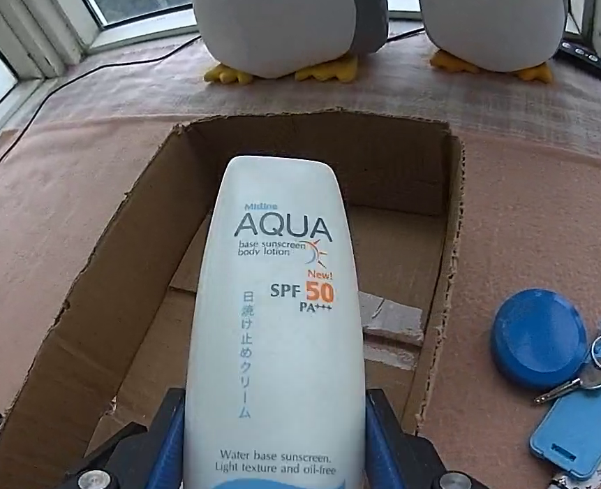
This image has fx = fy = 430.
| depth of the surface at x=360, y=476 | 0.096 metres |
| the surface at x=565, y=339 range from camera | 0.173 metres |
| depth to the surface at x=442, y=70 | 0.336 metres |
